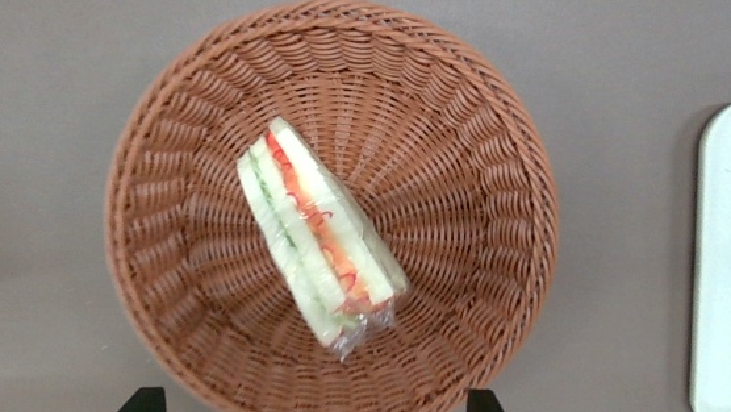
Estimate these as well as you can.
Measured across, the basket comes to 28.8 cm.
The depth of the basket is 36.3 cm.
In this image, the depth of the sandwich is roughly 28.3 cm.
